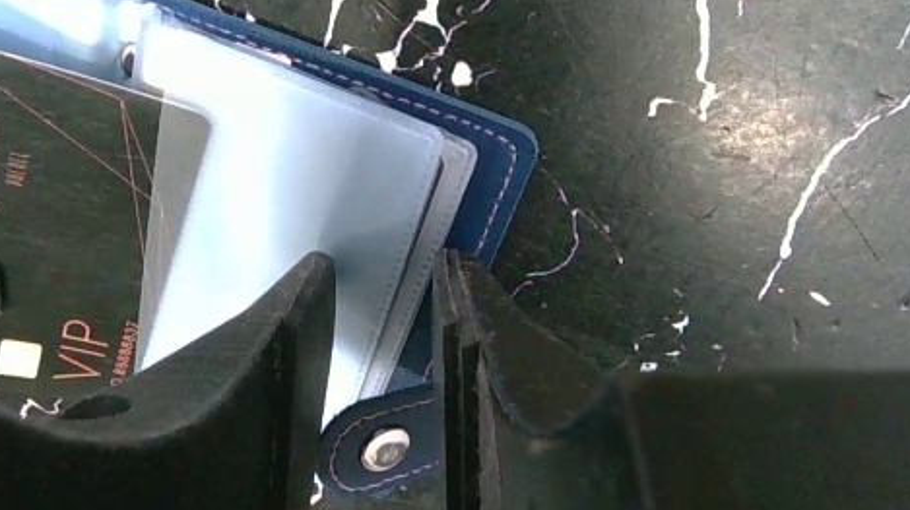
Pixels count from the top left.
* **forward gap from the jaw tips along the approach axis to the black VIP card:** 16 mm
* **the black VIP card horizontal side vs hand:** left
